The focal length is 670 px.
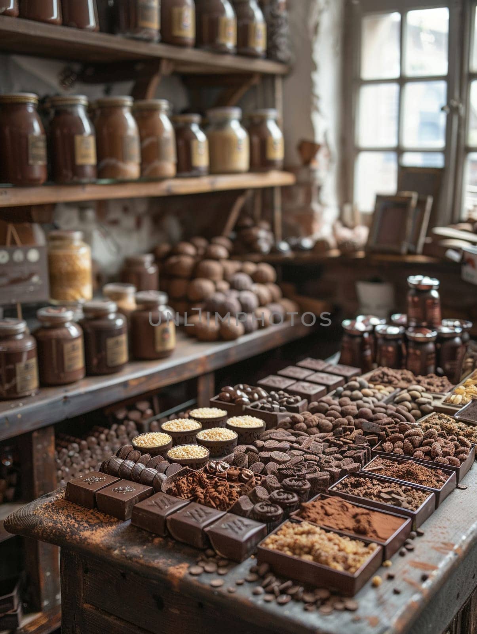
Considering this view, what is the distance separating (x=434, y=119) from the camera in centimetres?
361

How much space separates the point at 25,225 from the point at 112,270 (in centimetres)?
97

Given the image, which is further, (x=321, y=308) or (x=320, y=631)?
(x=321, y=308)

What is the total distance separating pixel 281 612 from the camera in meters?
1.25

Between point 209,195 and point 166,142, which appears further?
point 209,195

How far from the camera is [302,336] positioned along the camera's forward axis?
3746 mm

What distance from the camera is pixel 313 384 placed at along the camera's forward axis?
2.36m

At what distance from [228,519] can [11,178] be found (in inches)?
60.1

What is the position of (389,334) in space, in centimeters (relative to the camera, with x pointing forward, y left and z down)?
(264, -60, 7)

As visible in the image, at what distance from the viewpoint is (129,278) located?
3275mm

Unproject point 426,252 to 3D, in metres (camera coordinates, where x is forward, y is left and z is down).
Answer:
(3.43, -0.96, -0.33)

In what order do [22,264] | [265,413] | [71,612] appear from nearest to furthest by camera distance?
[71,612] → [265,413] → [22,264]

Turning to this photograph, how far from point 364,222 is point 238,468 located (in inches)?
100

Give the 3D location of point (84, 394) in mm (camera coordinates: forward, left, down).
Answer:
(2527, 582, 293)

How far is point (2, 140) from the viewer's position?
2365 millimetres

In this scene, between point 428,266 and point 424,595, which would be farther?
point 428,266

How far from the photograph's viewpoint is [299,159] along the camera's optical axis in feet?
12.7

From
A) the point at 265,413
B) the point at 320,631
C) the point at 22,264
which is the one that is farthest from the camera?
the point at 22,264

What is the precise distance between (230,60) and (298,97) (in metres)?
0.66

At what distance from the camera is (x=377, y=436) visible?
6.44 feet

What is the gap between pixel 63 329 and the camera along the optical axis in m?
2.50

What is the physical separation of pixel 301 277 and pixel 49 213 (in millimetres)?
1719

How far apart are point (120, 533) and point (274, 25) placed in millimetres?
2910
